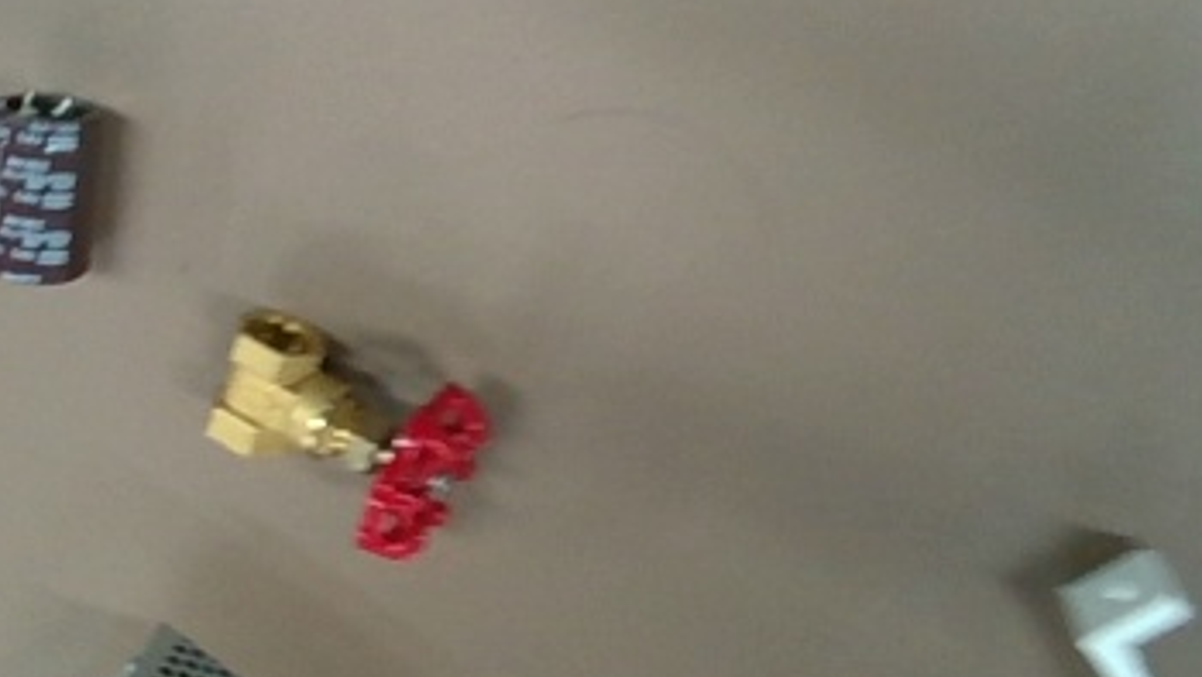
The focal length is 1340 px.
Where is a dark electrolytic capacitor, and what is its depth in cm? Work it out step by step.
Pixel: (42, 139)
Endpoints: (39, 284), (45, 95)
Span in the image = sqrt((45 - 39)^2 + (284 - 95)^2) = 189 px
Real span ≈ 5.1 cm
Distance from the camera = focal length * real span / span in the image = 1340 * 5.1 / 189 = 36.2 cm
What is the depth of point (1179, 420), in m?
0.344
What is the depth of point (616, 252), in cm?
35.6
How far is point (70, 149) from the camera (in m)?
0.351
